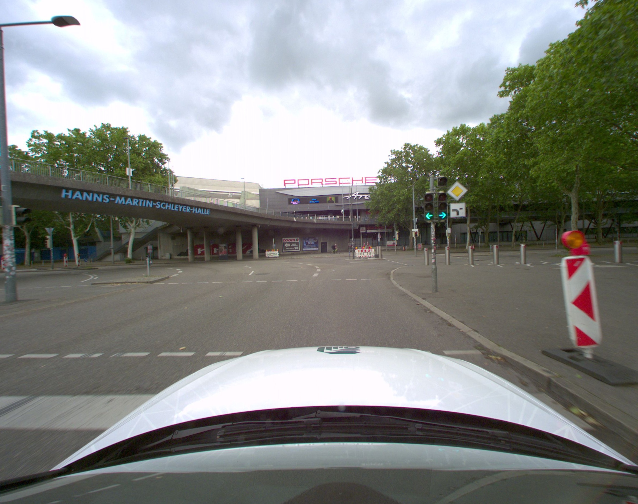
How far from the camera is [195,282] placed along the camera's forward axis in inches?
502

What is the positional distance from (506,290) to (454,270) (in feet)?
20.4

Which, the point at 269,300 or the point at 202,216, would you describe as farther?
the point at 202,216

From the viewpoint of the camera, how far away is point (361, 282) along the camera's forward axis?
11.2 meters

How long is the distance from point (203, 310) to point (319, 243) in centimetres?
4741

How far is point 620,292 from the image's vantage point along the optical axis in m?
6.34

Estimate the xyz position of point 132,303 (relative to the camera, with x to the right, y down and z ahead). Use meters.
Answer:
(-5.41, 1.48, 8.01)

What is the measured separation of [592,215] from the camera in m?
51.1

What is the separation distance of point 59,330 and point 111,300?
3.29m

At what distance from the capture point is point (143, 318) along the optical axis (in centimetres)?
617

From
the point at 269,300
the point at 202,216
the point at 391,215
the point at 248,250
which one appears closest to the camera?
the point at 269,300

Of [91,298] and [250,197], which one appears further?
[250,197]

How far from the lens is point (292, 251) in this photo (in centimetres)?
5058

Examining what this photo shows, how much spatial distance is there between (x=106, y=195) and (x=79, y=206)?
2.39m

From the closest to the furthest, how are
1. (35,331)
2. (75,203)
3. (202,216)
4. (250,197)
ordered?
(35,331)
(75,203)
(202,216)
(250,197)

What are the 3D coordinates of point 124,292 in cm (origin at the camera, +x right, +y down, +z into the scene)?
(-734, 150, 1039)

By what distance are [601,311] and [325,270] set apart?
1369 cm

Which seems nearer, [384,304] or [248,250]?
[384,304]

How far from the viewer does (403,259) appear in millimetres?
26325

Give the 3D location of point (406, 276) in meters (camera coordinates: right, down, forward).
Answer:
(4.16, 1.16, 12.07)

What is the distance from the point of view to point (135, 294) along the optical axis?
976 cm

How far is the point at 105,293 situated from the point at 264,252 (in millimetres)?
39726

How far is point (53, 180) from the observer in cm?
1816
